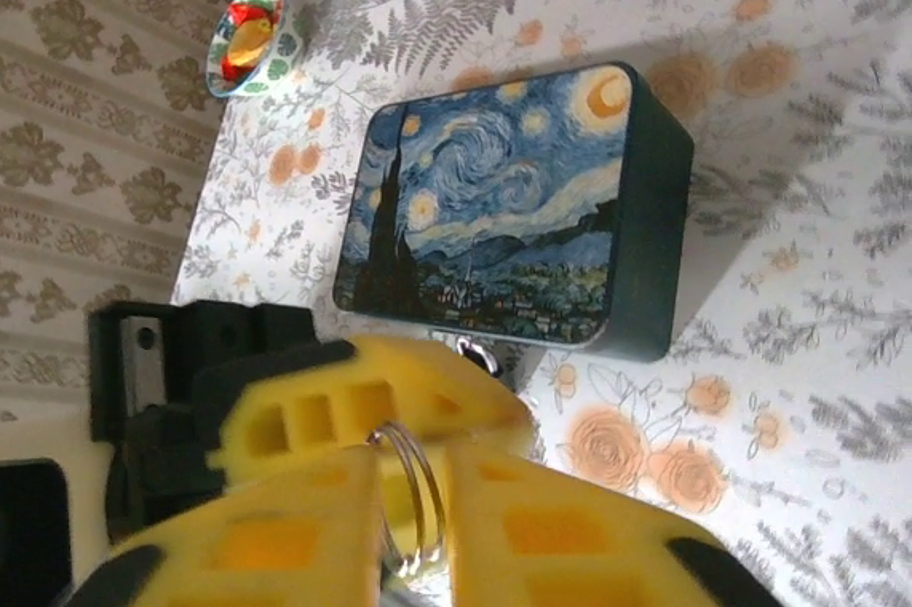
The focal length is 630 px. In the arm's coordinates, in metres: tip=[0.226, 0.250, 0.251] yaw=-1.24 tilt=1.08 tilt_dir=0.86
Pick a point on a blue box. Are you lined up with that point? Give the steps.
Blue box: pixel (503, 198)
Spot straight below the gripper: (810, 494)
Error right in the picture ≈ -0.080 m
Error up in the picture ≈ 0.134 m
Picture right, in the arm's axes = (cos(yaw), sin(yaw)) = (cos(-1.24), sin(-1.24)) = (0.325, -0.946)
Picture up, in the arm's axes = (-sin(yaw), cos(yaw)) = (0.946, 0.325)
Move = error right · picture right + error up · picture up = -0.080 · (0.325, -0.946) + 0.134 · (0.946, 0.325) = (0.101, 0.119) m
New position = tip + move = (0.226, 0.250) + (0.101, 0.119) = (0.327, 0.369) m
Distance to move = √(0.101² + 0.119²) = 0.156 m
Lined up (within 0.02 m)? 0.156 ≥ 0.02, so no
